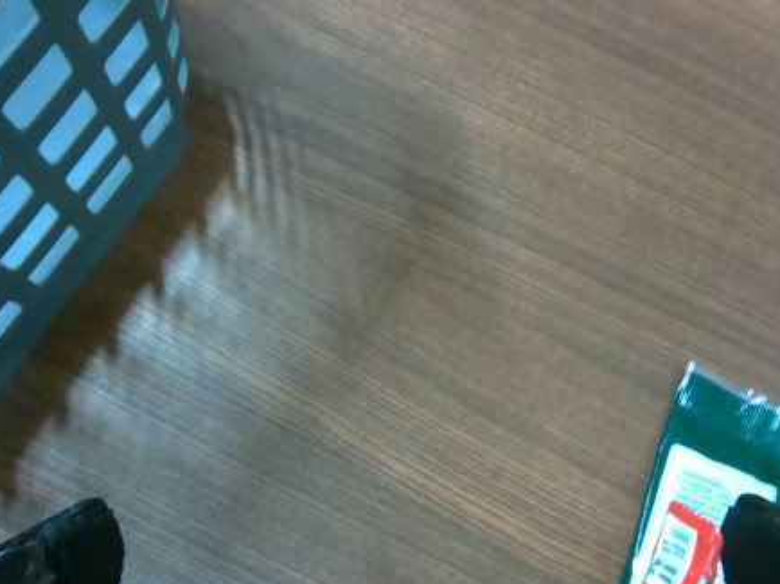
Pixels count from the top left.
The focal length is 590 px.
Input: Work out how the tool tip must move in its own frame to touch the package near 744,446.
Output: 16.3 cm right, then 11.3 cm down, then 16.7 cm forward
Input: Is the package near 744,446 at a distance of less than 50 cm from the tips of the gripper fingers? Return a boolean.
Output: true
